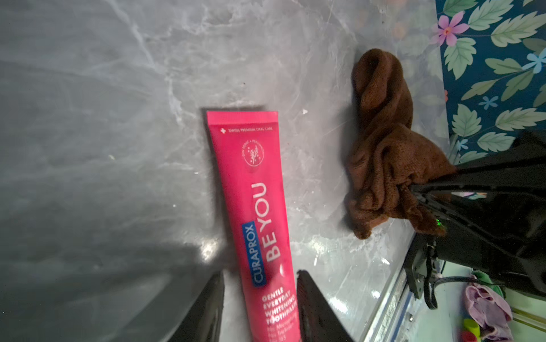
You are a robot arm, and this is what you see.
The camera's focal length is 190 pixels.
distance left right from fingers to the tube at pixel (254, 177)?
left by 0.6 cm
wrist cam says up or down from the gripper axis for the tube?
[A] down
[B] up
B
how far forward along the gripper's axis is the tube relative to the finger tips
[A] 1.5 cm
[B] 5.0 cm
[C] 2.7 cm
C
